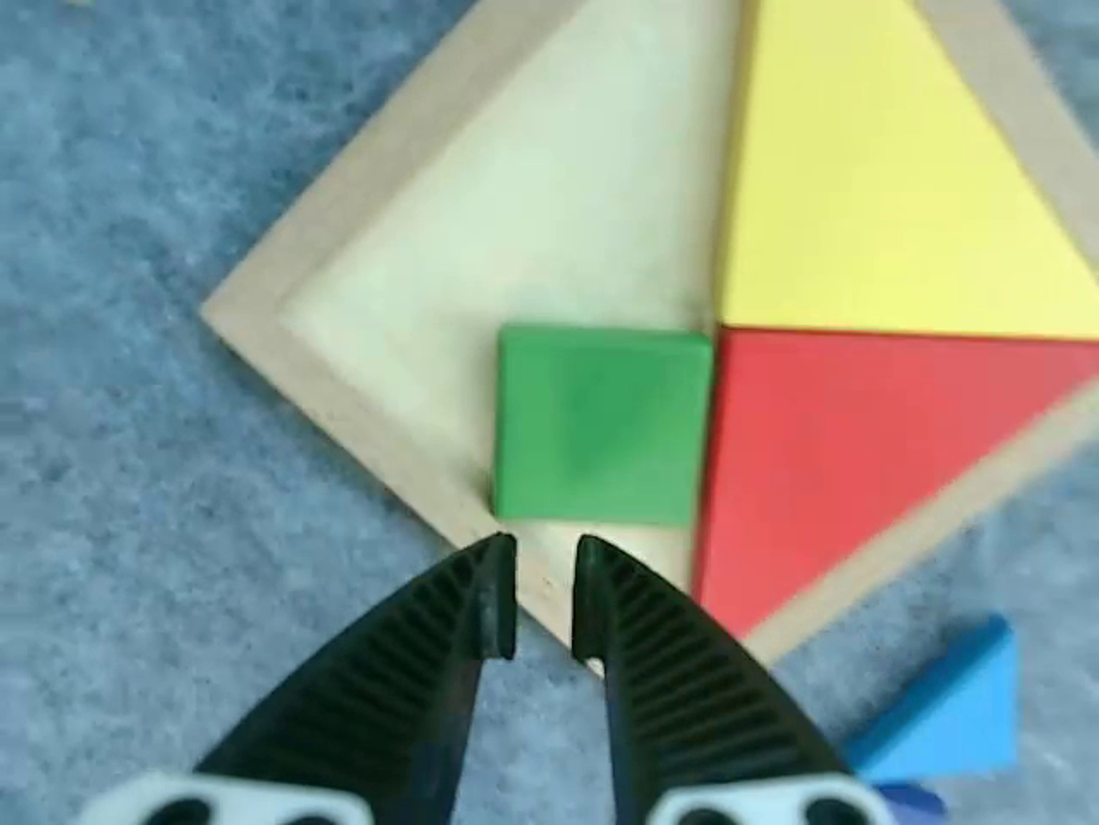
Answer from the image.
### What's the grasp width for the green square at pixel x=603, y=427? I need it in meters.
Probably around 0.037 m.

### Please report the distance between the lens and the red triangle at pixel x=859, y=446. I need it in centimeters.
Close to 13.9 cm.

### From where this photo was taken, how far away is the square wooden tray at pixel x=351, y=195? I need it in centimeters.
12.7 cm.

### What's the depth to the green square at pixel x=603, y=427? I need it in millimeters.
Approximately 137 mm.

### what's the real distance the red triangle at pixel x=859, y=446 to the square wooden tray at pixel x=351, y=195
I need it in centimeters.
My estimate is 9.8 cm.

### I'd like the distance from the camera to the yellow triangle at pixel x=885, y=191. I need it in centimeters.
12.3 cm, roughly.

